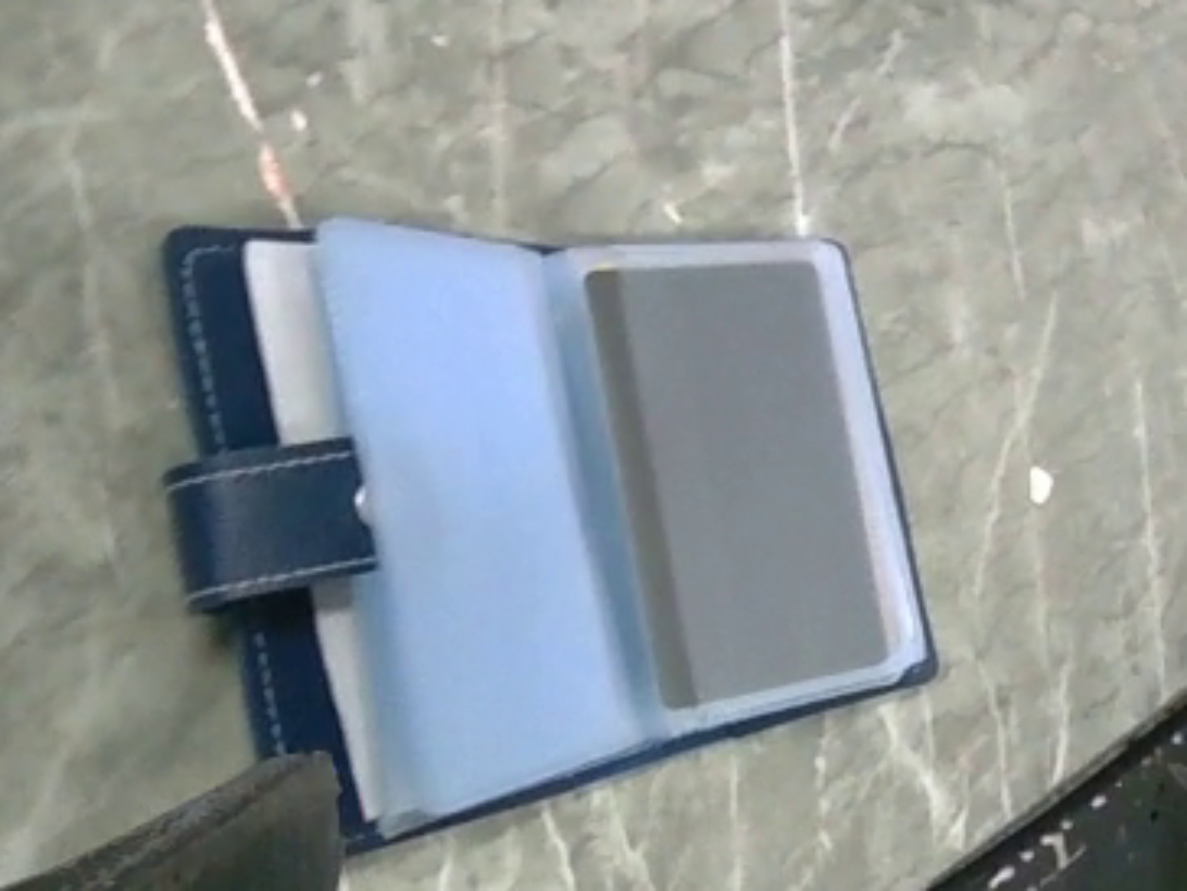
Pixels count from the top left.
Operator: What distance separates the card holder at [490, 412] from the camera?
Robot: 241mm
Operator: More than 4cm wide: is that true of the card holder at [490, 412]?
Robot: Yes
